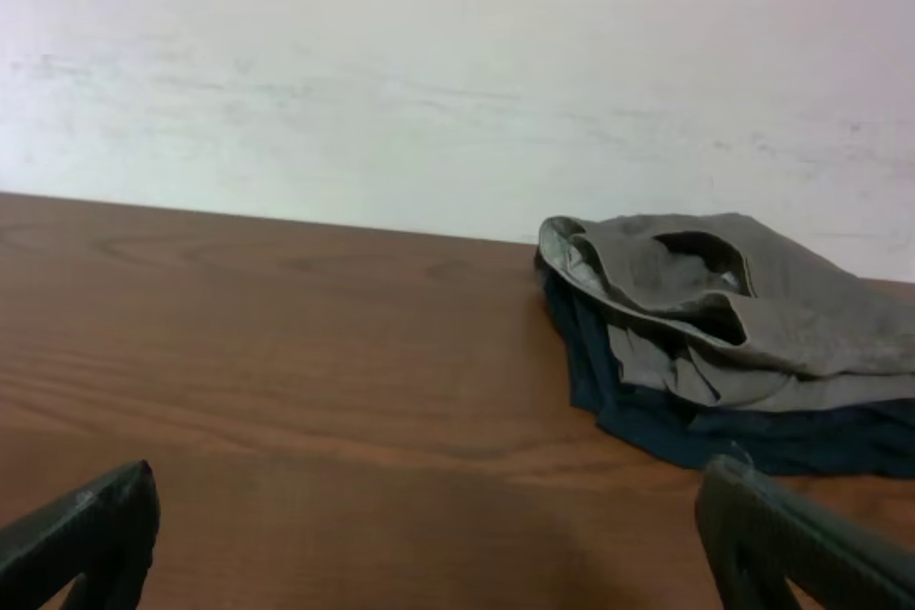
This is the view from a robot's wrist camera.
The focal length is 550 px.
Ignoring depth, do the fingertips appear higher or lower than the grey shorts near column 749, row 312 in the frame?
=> Lower.
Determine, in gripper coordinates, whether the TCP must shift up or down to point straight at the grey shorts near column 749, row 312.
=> Down.
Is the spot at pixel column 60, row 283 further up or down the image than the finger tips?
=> Up.
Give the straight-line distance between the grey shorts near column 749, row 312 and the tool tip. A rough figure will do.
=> 0.29m.
